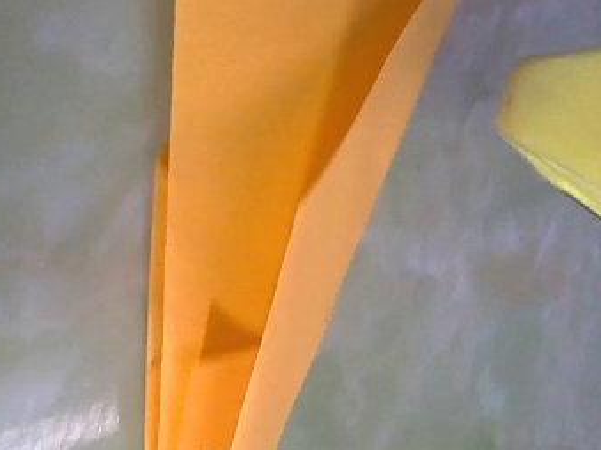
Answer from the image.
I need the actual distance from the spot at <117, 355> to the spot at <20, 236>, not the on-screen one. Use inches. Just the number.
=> 1.3
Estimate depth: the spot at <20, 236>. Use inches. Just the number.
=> 4.8
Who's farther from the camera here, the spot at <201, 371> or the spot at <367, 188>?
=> spot at <367, 188>
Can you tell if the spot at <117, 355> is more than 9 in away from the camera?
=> no
